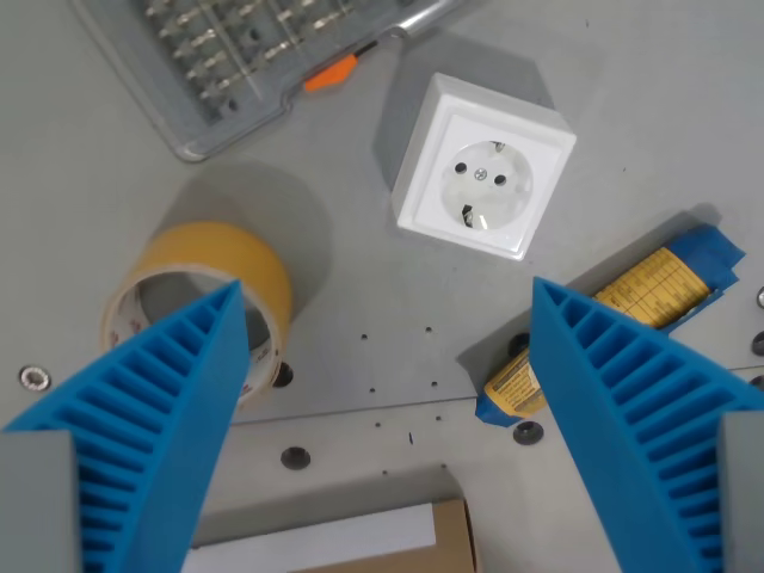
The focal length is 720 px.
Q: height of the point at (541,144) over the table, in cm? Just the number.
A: 4.8
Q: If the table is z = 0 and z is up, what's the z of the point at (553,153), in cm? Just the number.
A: 4.8
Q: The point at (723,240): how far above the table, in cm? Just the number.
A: 1.7
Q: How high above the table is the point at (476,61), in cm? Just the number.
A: 0.0
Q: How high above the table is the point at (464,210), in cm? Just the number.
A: 3.4
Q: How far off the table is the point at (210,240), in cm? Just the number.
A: 2.3
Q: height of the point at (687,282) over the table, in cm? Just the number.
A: 2.9
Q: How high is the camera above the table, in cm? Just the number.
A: 34.6
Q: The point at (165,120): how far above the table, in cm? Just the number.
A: 1.9
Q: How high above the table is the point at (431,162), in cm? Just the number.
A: 4.7
